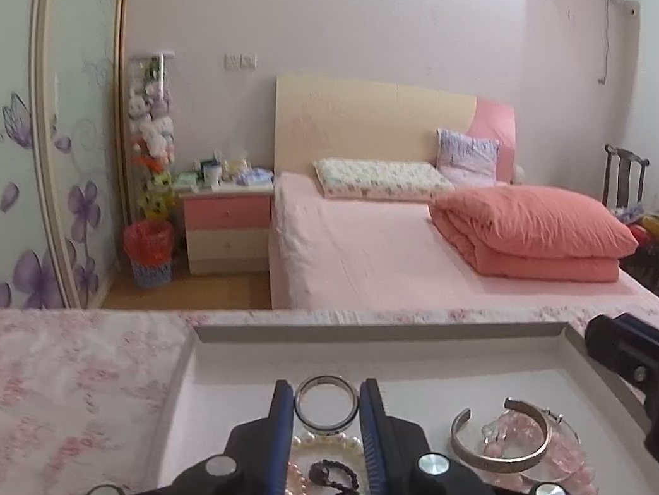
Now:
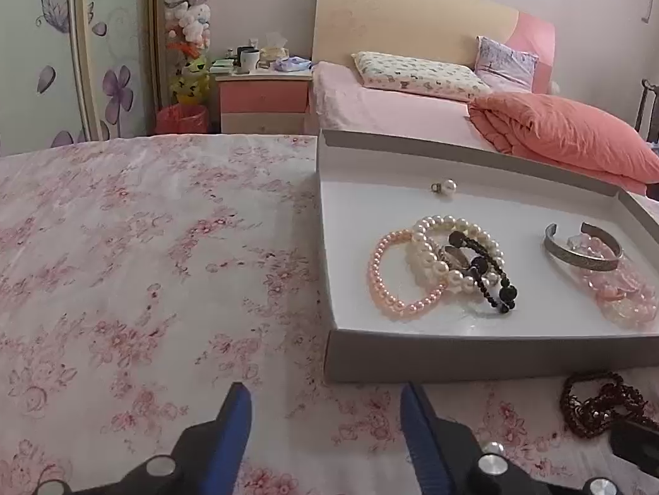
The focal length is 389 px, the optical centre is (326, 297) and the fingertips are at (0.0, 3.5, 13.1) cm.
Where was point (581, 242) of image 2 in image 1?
[500, 428]
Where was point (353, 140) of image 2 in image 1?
[226, 336]
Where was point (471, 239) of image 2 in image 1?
[341, 465]
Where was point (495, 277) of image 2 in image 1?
out of view
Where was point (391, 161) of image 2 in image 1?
[273, 353]
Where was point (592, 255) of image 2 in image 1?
[505, 454]
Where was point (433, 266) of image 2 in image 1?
out of view
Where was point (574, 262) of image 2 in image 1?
[482, 466]
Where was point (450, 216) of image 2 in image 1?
[323, 432]
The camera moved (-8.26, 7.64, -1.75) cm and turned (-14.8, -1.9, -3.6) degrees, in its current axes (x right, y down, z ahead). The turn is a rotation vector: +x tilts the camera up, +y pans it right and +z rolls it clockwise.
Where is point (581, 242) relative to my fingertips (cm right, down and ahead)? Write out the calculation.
In image 1: (500, 428)
Lens distortion: too large to triangulate
Depth ≈ 25.6 cm
Right of the camera ≈ 20.1 cm
Down from the camera ≈ -4.3 cm
Offset = (right, down, depth) − fingertips = (20.1, -4.3, 25.6) − (0.0, 3.5, 13.1) = (20.1, -7.8, 12.5) cm
Between the fingers? no
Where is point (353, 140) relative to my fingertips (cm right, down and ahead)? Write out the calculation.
In image 1: (226, 336)
Lens distortion: small
With the camera's turn undone = (226, 336) rotated by (14.8, 1.9, 3.6) degrees = (240, 229)
Disparity in x = 240 − 353 = -113 px
Pixels from centre = 240 − 326 = -86 px
Depth = (focal length × move right − pixels from centre × move ahead) ÷ disparity = (389 × (-8.26) − (-86) × (-1.75)) ÷ (-113) = (-3213.14 − 150.5) ÷ (-113) = -3363.64 ÷ (-113) = 29.8 cm
Right of the camera ≈ 2.2 cm
Down from the camera ≈ -12.7 cm
Offset = (right, down, depth) − fingertips = (2.2, -12.7, 29.8) − (0.0, 3.5, 13.1) = (2.2, -16.2, 16.7) cm
Between the fingers? no
